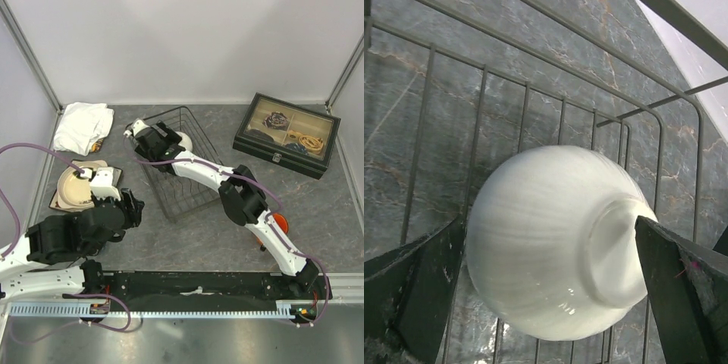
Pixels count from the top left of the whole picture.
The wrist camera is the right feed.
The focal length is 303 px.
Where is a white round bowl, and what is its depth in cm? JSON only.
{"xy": [539, 259], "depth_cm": 13.8}
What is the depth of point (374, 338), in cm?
7.5
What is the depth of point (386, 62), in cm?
16.6
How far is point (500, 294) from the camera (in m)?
0.144
